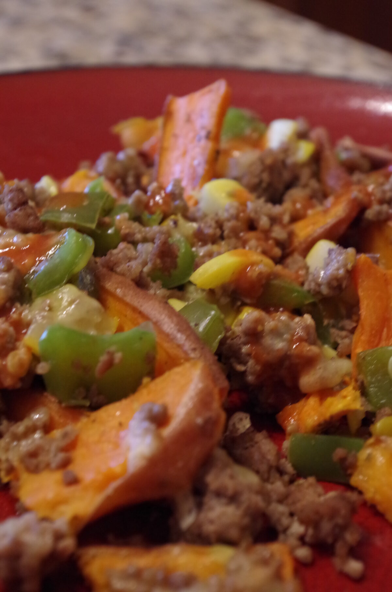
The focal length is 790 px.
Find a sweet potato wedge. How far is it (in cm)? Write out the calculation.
Position in the image: (131, 454)
Edge pixels: (37, 511), (218, 394)
Size in pixels = √((218 - 37)² + (511 - 394)²) = 216 px
True size ≈ 2.8 cm
Depth = focal length × true size / size in pixels = 790 × 2.8 / 216 = 10.2 cm
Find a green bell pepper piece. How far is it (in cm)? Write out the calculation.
Position in the image: (86, 357)
Edge pixels: (44, 361), (155, 358)
Size in pixels = √((155 - 44)² + (361 - 358)²) = 111 px
True size ≈ 1.5 cm
Depth = focal length × true size / size in pixels = 790 × 1.5 / 111 = 10.7 cm
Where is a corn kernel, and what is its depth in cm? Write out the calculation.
Position in the image: (227, 267)
Edge pixels: (190, 280), (265, 255)
Size in pixels = √((265 - 190)² + (280 - 255)²) = 79 px
True size ≈ 1.3 cm
Depth = focal length × true size / size in pixels = 790 × 1.3 / 79 = 13.0 cm
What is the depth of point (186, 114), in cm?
16.6
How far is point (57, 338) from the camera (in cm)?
11.0
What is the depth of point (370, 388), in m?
0.12
